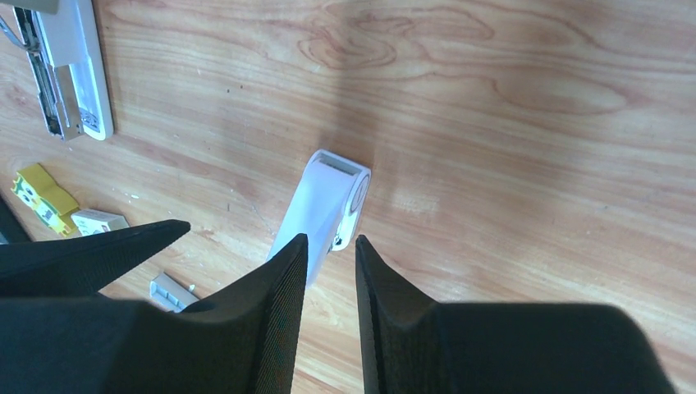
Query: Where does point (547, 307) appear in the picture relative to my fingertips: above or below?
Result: below
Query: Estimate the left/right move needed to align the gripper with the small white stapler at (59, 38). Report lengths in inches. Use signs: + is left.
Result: +6.1
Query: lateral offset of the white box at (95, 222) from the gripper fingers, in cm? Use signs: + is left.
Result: +21.9
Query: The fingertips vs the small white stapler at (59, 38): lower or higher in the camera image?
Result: lower
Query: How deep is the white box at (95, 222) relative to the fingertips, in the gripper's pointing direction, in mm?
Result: 103
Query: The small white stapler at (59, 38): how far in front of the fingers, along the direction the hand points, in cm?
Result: 11.1
